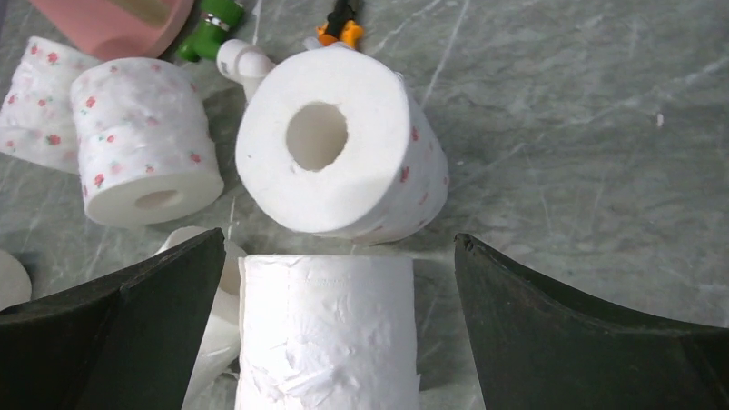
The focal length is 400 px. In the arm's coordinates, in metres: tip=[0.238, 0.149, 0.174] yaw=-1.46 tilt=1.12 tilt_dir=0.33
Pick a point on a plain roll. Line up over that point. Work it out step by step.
Plain roll: pixel (326, 315)
Spot straight below the gripper: (436, 255)
Offset right in the picture ≈ -0.037 m
Offset up in the picture ≈ -0.034 m
Picture right, in the arm's axes = (cos(yaw), sin(yaw)) = (cos(-1.46), sin(-1.46)) = (0.111, -0.994)
Picture up, in the arm's axes = (-sin(yaw), cos(yaw)) = (0.994, 0.111)
Move = offset right * picture right + offset up * picture up = -0.037 * (0.111, -0.994) + (-0.034) * (0.994, 0.111) = (-0.038, 0.033) m
New position = tip + move = (0.238, 0.149) + (-0.038, 0.033) = (0.200, 0.182) m
Length of the move = sqrt((-0.038)^2 + 0.033^2) = 0.050 m
Lined up before moving (within 0.02 m)? 0.050 >= 0.02, so no
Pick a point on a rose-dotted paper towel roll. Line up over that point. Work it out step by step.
Rose-dotted paper towel roll: pixel (150, 177)
Spot straight below the gripper: (436, 255)
Offset right in the picture ≈ -0.198 m
Offset up in the picture ≈ 0.059 m
Picture right, in the arm's axes = (cos(yaw), sin(yaw)) = (cos(-1.46), sin(-1.46)) = (0.111, -0.994)
Picture up, in the arm's axes = (-sin(yaw), cos(yaw)) = (0.994, 0.111)
Move = offset right * picture right + offset up * picture up = -0.198 * (0.111, -0.994) + 0.059 * (0.994, 0.111) = (0.037, 0.203) m
New position = tip + move = (0.238, 0.149) + (0.037, 0.203) = (0.275, 0.352) m
Length of the move = sqrt(0.037^2 + 0.203^2) = 0.206 m
Lined up before moving (within 0.02 m)? 0.206 >= 0.02, so no
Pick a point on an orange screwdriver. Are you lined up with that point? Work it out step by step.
Orange screwdriver: pixel (339, 30)
Spot straight below the gripper: (436, 255)
Offset right in the picture ≈ -0.071 m
Offset up in the picture ≈ 0.194 m
Picture right, in the arm's axes = (cos(yaw), sin(yaw)) = (cos(-1.46), sin(-1.46)) = (0.111, -0.994)
Picture up, in the arm's axes = (-sin(yaw), cos(yaw)) = (0.994, 0.111)
Move = offset right * picture right + offset up * picture up = -0.071 * (0.111, -0.994) + 0.194 * (0.994, 0.111) = (0.185, 0.092) m
New position = tip + move = (0.238, 0.149) + (0.185, 0.092) = (0.423, 0.241) m
Length of the move = sqrt(0.185^2 + 0.092^2) = 0.207 m
Lined up (within 0.02 m)? 0.207 >= 0.02, so no
